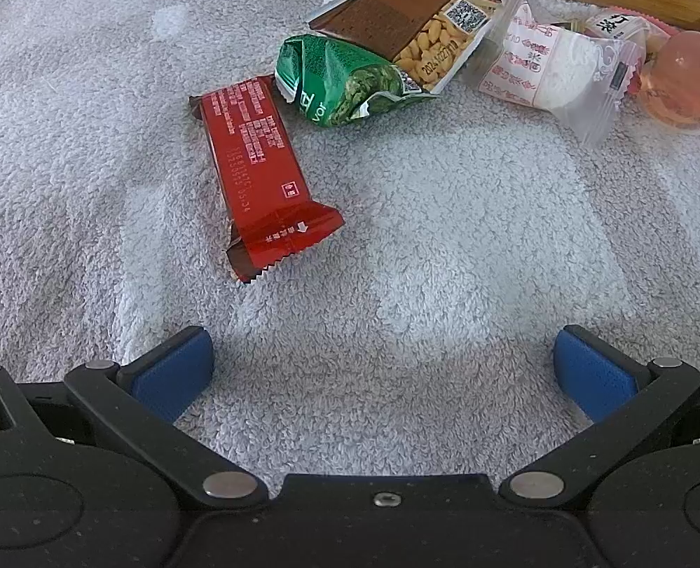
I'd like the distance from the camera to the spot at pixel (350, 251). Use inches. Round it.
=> around 7 inches
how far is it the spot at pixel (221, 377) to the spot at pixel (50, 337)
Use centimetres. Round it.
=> around 6 centimetres
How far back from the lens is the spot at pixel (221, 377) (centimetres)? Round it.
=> around 15 centimetres
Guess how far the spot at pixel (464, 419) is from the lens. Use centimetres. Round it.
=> around 14 centimetres
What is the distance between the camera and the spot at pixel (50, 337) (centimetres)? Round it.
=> around 16 centimetres
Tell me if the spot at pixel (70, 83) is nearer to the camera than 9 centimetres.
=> no
